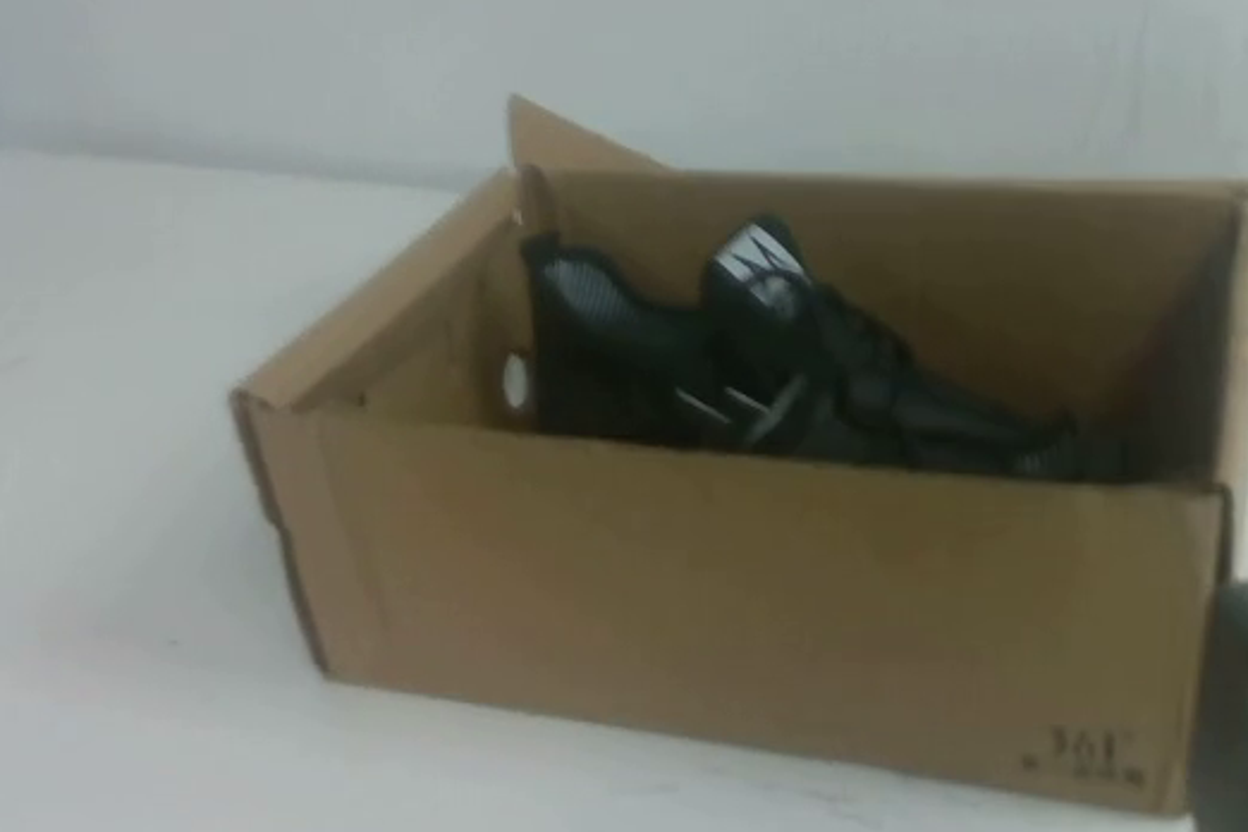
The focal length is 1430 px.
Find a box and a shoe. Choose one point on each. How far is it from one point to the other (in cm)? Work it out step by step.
Box: pixel (766, 589), depth ≈ 44.9 cm
Shoe: pixel (720, 362), depth ≈ 57.5 cm
Difference across the image ≈ 7.7 cm
Depth difference = 57.5 − 44.9 = 12.6 cm
Distance = √(difference across the image² + depth difference²) = √(7.7² + 12.6²) = 14.8 cm
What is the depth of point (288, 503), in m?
0.498
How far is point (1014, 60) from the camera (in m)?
0.779
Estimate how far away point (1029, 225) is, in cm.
58.4
